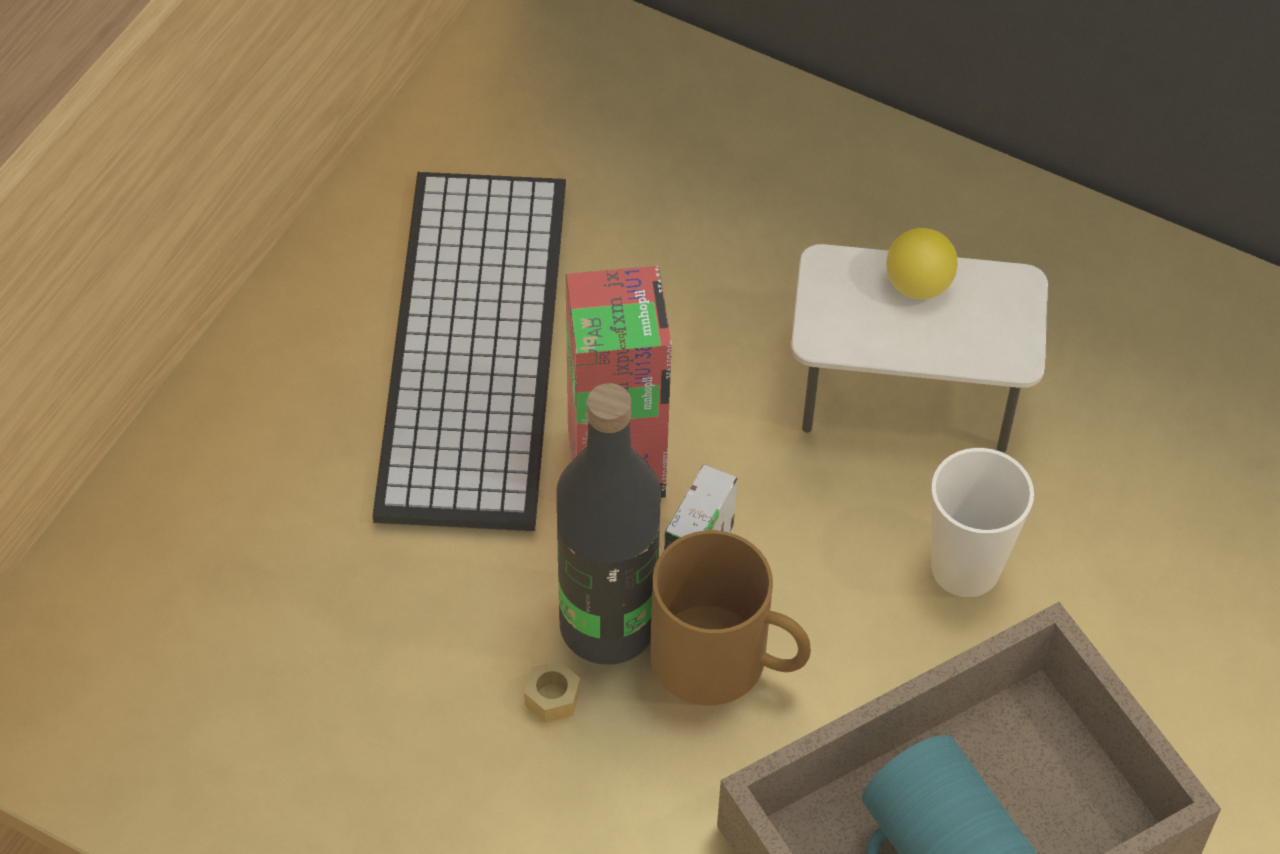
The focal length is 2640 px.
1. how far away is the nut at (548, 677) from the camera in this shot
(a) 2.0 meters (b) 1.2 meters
a
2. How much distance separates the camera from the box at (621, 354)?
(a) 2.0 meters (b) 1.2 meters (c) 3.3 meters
a
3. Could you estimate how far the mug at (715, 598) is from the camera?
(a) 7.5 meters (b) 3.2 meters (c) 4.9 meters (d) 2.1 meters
d
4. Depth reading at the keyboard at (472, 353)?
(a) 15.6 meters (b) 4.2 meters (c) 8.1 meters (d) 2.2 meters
d
